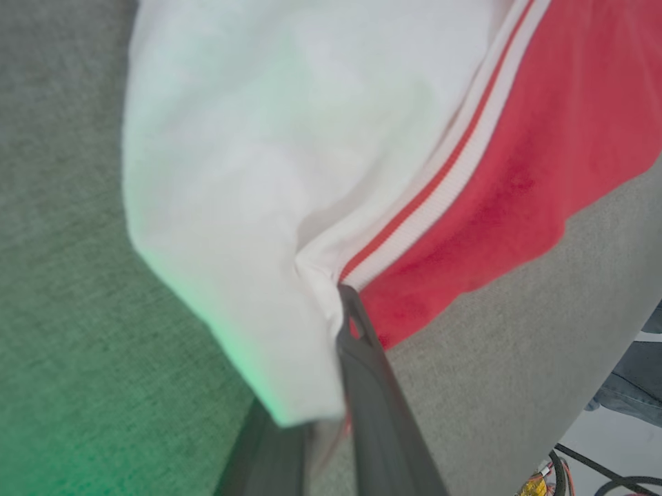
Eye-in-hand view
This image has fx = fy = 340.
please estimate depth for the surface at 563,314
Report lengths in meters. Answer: roughly 0.172 meters
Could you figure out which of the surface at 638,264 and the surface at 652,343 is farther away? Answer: the surface at 652,343
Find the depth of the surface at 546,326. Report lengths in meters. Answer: roughly 0.163 meters
